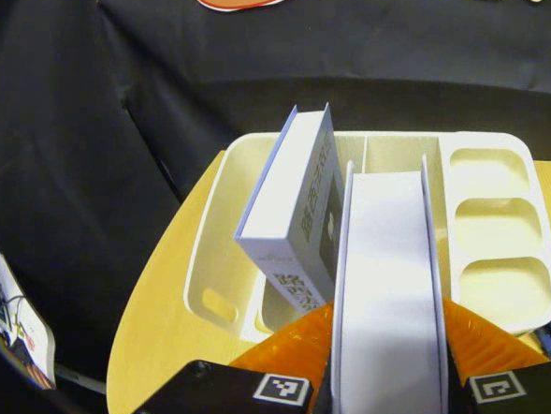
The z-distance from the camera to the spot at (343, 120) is 19.9 in.
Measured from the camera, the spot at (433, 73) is 14.4 in away.
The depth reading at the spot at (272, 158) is 8.5 in.
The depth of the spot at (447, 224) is 8.9 in.
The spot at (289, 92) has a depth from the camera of 19.6 in.
